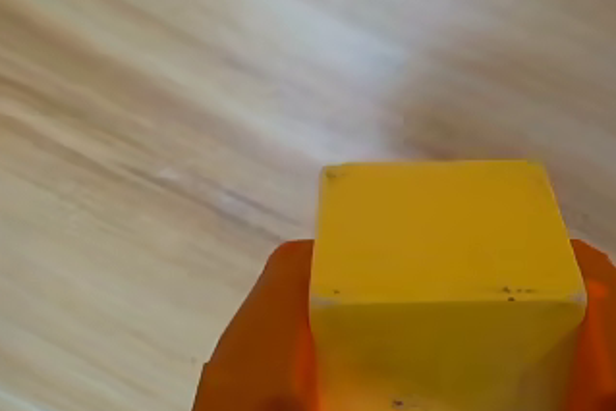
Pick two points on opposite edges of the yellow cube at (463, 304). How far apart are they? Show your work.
Physical size: about 4.2 cm
Edge pixels: (309, 308), (583, 302)
Size in the image = sqrt((583 - 309)^2 + (308 - 302)^2) = 274 px
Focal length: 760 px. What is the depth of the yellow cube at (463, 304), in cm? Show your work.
Distance from the camera = focal length * physical size / size in the image = 760 * 4.2 / 274 = 11.6 cm
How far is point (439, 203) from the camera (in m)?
0.135
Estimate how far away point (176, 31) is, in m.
0.199
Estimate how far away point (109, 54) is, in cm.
20.3
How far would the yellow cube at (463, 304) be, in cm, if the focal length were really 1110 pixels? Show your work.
Distance from the camera = focal length * physical size / size in the image = 1110 * 4.2 / 274 = 17.0 cm
